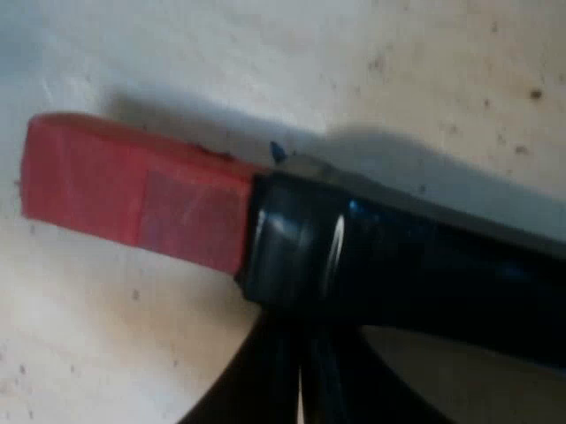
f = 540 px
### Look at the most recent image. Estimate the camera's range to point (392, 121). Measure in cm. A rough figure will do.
Roughly 11cm.

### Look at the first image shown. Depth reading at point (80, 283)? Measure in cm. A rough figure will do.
Somewhere near 14cm.

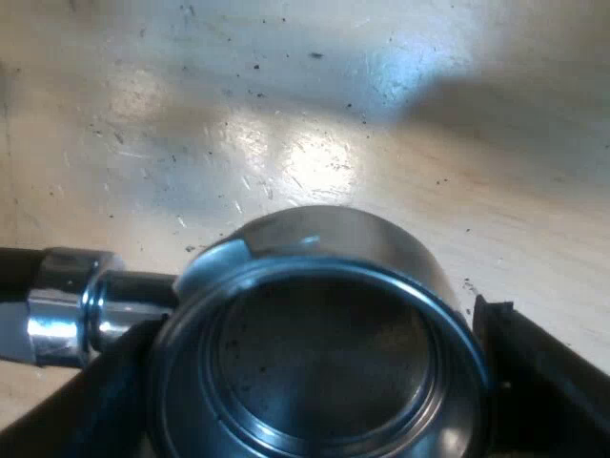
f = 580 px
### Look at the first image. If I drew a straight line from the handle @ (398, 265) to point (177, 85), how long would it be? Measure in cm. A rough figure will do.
About 6cm.

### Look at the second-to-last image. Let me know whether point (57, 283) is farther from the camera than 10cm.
Yes

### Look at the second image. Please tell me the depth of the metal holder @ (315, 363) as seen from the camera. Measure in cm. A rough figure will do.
Depth: 13cm.

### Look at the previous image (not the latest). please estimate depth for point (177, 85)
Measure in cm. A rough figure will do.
The camera is 12cm from point (177, 85).

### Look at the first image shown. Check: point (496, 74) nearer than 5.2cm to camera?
No

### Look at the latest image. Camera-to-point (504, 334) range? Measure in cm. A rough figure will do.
Around 10cm.

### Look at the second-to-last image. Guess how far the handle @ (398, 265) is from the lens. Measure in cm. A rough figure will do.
It's 9cm away.

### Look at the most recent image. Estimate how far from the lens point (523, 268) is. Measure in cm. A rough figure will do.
Estimated at 22cm.

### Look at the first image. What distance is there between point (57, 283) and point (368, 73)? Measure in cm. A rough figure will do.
About 10cm, straight-line.

